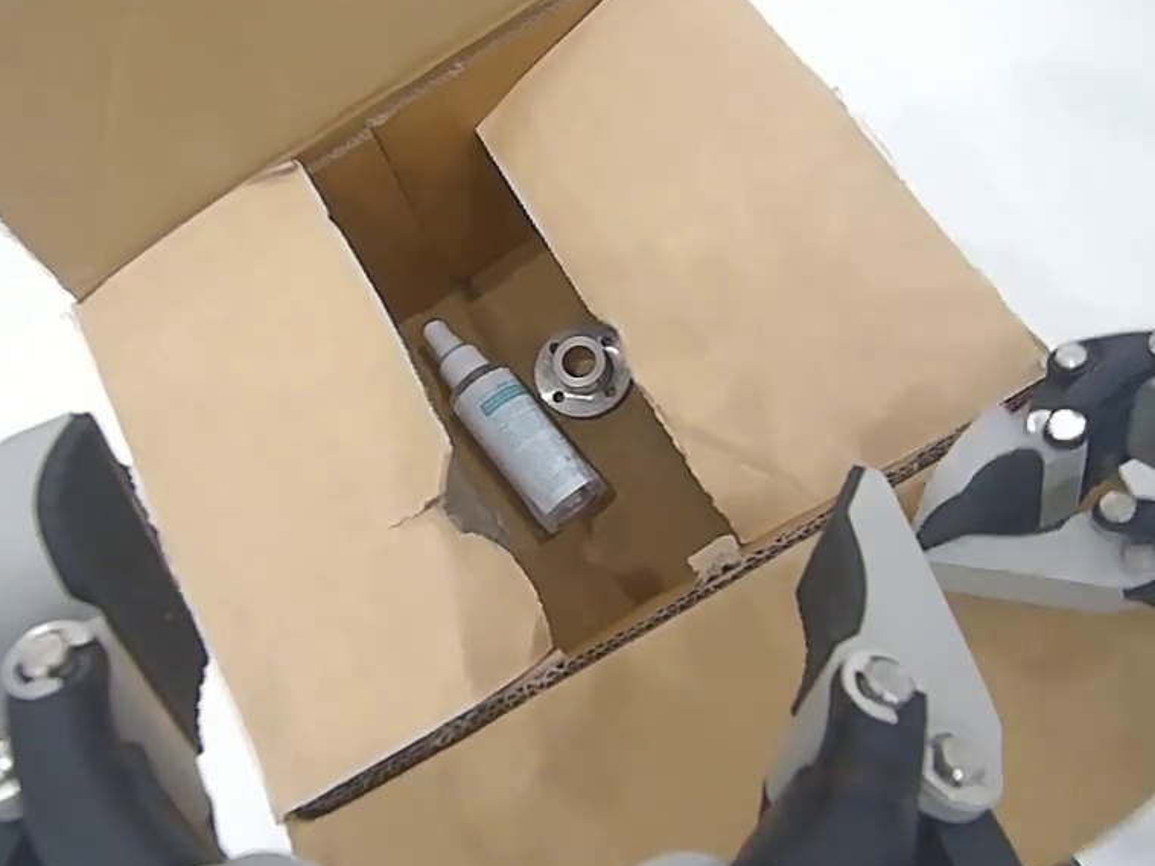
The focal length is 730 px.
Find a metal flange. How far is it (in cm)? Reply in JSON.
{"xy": [583, 364], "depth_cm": 39.9}
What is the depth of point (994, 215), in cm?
40.3
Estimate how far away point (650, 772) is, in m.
0.221
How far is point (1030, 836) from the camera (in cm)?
19.4
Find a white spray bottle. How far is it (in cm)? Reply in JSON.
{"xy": [513, 426], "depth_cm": 37.1}
